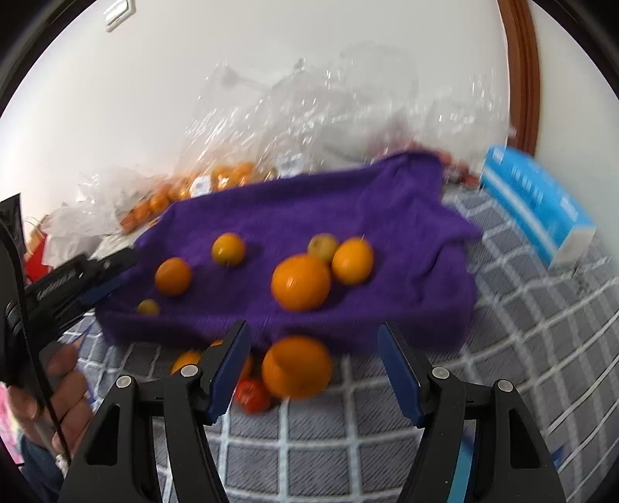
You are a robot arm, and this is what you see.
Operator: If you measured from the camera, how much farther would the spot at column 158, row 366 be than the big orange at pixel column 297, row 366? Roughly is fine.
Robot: around 0.04 m
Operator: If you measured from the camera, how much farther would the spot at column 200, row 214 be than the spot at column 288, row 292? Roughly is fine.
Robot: around 0.14 m
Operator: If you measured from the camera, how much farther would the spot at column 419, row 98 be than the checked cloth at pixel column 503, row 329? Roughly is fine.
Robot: around 0.20 m
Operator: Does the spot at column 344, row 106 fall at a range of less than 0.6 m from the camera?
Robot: yep
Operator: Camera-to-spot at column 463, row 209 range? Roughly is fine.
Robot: around 0.23 m
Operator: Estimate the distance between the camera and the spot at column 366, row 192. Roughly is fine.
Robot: around 0.26 m
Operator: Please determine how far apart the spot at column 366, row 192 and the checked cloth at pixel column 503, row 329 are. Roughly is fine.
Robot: around 0.20 m
